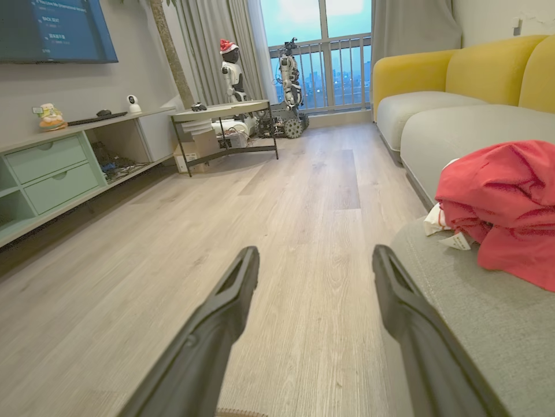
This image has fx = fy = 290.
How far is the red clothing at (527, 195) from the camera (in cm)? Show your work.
Real span ≈ 15.3 cm
Endpoints: (515, 275), (536, 140)
Apparent span = √((536 - 515)² + (275 - 140)²) = 137 px
Depth = focal length × real span / apparent span = 290 × 15.3 / 137 = 32.4 cm
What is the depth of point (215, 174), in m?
2.262
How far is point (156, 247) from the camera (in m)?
1.291
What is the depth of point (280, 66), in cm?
315.1
